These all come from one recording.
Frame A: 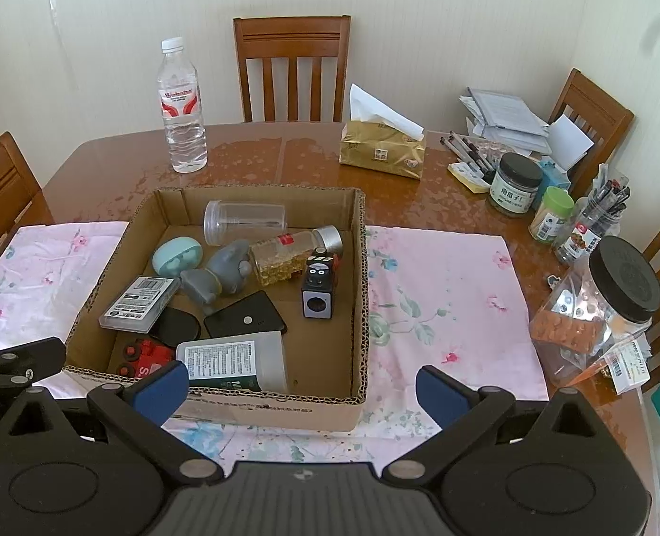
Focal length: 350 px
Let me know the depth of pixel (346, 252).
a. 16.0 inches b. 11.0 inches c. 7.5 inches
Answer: a.
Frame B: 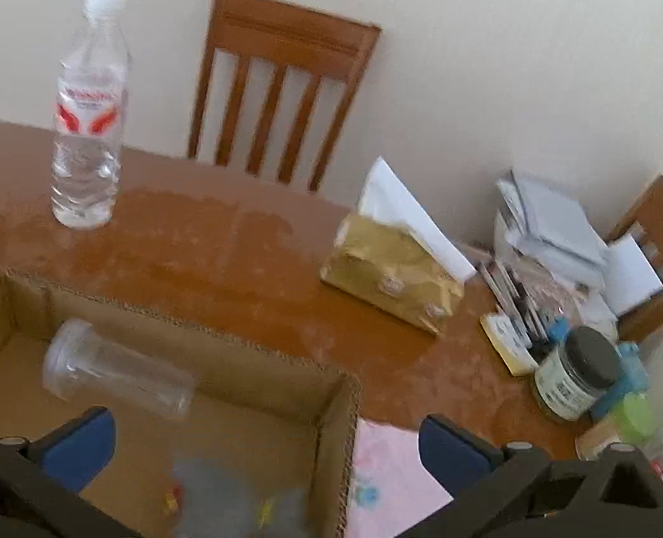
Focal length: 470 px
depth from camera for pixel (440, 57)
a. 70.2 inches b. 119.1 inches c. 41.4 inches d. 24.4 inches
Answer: c.
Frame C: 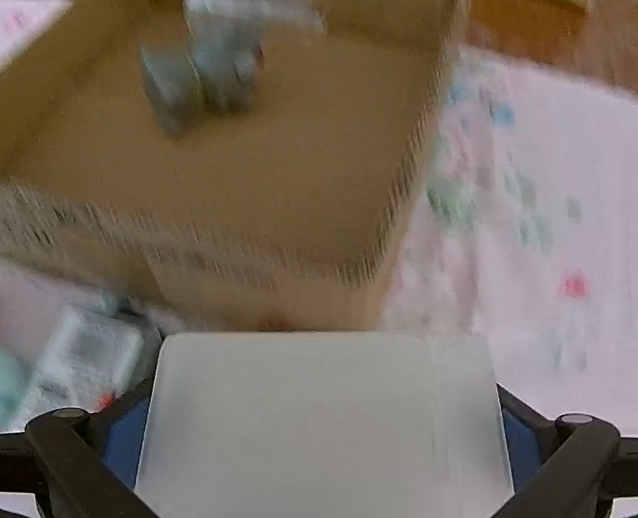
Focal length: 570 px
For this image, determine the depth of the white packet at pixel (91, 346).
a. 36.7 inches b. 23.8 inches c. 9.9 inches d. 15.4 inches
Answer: c.
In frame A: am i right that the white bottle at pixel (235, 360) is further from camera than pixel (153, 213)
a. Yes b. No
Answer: b.
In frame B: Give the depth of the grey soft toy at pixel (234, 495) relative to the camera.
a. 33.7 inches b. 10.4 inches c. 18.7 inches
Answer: b.
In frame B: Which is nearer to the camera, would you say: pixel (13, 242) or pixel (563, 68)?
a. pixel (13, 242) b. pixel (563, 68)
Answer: a.
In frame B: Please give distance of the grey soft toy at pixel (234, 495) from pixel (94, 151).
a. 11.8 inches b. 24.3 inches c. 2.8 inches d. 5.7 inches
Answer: a.
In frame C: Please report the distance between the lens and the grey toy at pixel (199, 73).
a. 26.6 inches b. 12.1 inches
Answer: b.
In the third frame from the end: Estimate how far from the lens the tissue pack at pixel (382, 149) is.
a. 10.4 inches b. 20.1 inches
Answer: b.
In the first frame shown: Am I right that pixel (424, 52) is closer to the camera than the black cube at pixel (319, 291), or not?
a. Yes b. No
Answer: b.
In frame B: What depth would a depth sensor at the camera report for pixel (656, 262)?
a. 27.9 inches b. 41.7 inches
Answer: b.
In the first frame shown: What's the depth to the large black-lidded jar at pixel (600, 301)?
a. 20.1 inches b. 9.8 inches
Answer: b.
